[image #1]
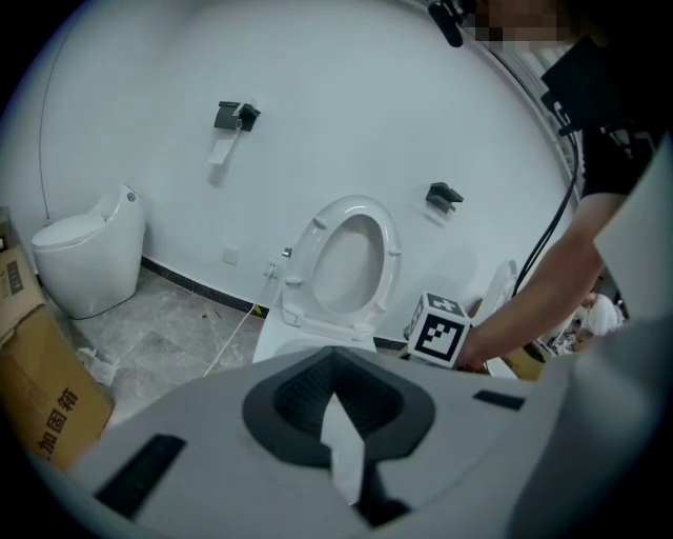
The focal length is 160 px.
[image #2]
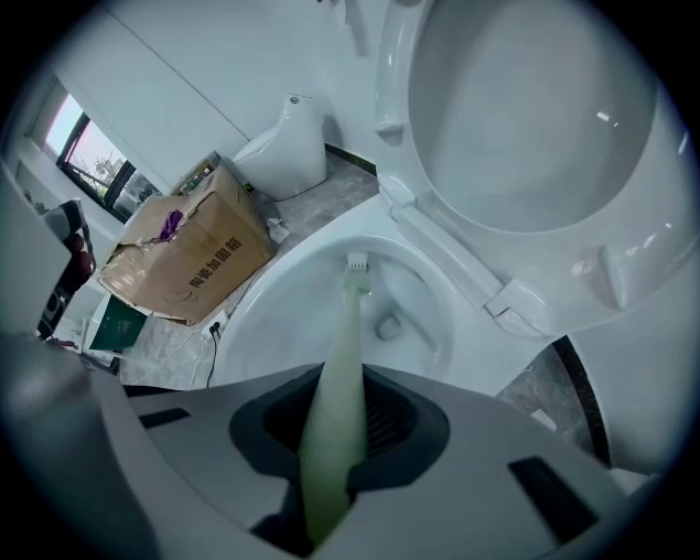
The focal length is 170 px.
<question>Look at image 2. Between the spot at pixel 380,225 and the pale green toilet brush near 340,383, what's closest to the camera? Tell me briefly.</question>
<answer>Closer: the pale green toilet brush near 340,383</answer>
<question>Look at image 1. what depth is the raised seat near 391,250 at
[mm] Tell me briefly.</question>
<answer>Maybe 492 mm.</answer>
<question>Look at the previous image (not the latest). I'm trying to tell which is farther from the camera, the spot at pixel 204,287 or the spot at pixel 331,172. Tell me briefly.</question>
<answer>The spot at pixel 204,287 is more distant.</answer>
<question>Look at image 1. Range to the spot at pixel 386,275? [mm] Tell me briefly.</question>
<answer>489 mm, roughly.</answer>
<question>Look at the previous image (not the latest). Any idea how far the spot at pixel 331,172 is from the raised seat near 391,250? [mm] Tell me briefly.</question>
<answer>Somewhere around 492 mm.</answer>
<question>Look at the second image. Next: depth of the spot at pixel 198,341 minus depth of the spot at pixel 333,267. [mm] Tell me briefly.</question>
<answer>by 433 mm</answer>
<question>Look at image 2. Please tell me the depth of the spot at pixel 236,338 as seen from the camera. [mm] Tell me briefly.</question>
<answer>The depth is 263 mm.</answer>
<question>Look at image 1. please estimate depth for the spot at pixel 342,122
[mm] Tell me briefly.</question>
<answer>Around 605 mm.</answer>
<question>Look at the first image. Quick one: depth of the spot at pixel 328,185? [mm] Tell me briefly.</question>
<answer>Roughly 712 mm from the viewpoint.</answer>
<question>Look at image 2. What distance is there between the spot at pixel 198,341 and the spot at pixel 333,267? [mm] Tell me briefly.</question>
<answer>I get 1076 mm.</answer>
